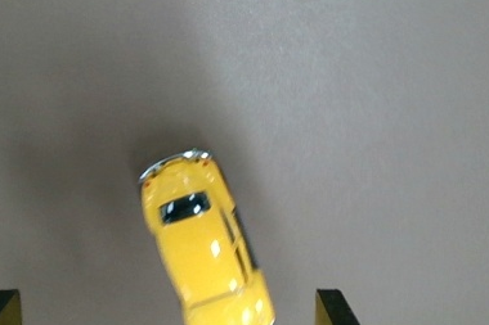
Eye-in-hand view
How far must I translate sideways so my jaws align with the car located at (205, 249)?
Right by 0.012 metres

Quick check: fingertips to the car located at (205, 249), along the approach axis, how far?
0.082 metres

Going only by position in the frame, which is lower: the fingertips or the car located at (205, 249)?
The fingertips

